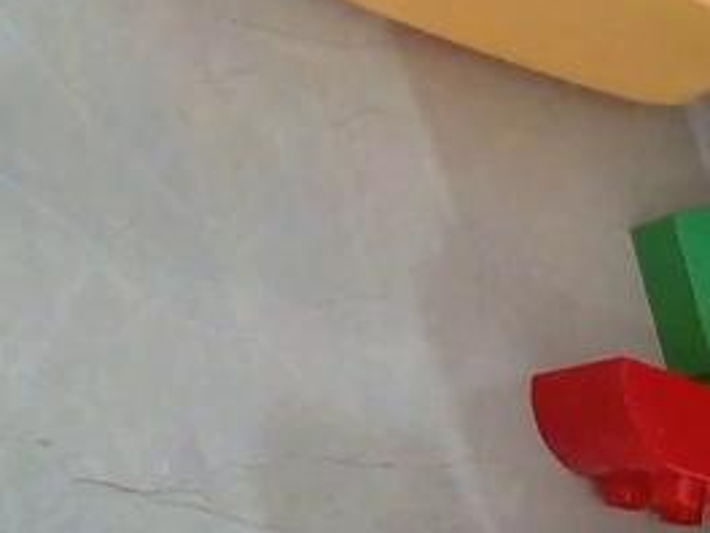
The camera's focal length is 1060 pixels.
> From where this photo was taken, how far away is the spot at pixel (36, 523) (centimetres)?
18 cm
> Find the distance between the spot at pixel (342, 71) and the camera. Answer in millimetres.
230 mm
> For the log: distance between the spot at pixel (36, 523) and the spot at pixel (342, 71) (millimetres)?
111 mm
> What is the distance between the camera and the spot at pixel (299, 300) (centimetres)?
21 cm
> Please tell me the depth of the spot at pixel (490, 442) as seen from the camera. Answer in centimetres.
23 cm
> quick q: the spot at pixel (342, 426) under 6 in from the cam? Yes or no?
No
